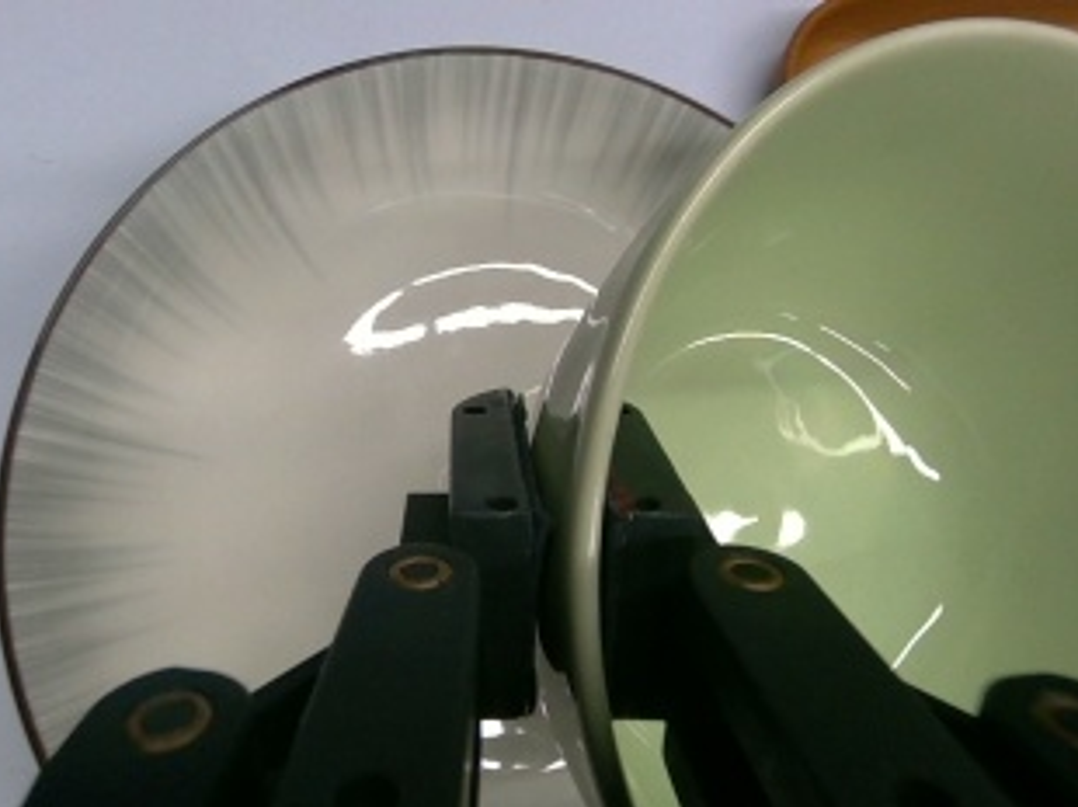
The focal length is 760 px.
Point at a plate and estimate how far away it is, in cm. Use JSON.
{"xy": [339, 276], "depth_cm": 16.0}
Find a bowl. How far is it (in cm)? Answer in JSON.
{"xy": [891, 321], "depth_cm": 15.2}
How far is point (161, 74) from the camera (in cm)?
16.8
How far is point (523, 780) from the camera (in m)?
0.15
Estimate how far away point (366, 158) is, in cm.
15.7
